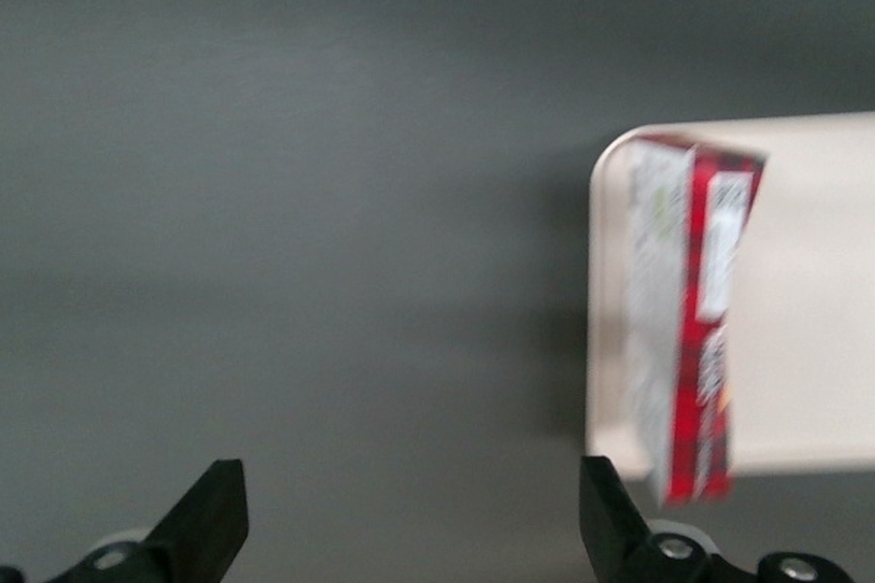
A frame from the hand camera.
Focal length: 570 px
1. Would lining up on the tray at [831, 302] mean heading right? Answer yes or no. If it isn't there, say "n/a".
Yes
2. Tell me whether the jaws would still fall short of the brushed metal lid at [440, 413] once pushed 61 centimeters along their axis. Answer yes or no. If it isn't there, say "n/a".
n/a
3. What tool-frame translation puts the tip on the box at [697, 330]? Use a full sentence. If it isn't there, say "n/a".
The gripper-frame move from the fingertips to the box at [697, 330] is 14.6 centimeters right, 0.0 centimeters up and 14.5 centimeters forward.
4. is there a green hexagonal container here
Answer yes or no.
No
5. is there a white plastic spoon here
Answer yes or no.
No
